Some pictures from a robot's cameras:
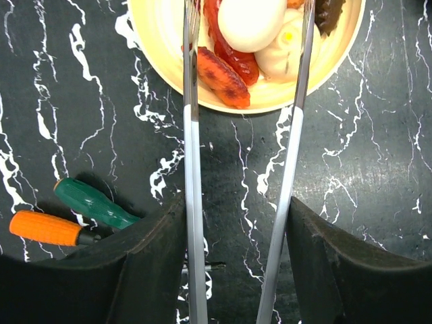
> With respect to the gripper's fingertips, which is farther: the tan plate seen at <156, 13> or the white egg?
tan plate
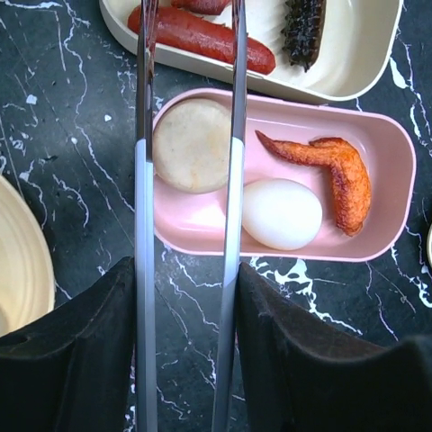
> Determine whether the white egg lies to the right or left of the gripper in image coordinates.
right
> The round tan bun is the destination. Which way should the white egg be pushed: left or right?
left
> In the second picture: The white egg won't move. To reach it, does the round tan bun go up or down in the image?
down
